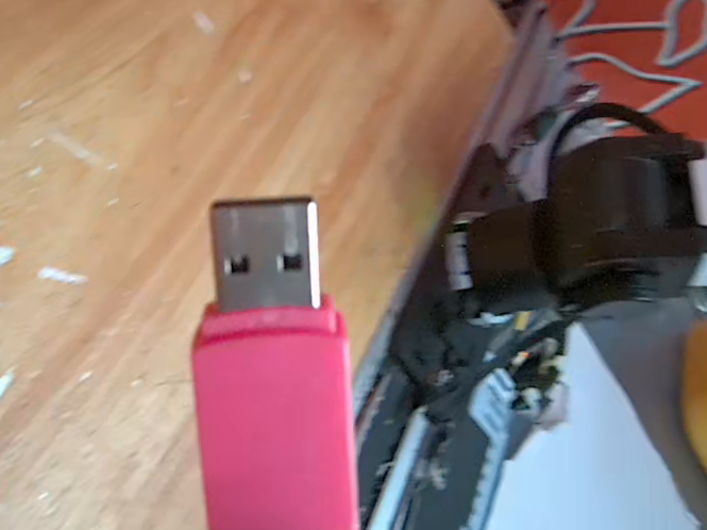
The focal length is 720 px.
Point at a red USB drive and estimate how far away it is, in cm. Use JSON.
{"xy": [274, 406], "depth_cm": 8.2}
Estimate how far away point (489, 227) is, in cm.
44.6
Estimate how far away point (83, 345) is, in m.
0.280
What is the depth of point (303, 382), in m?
0.082
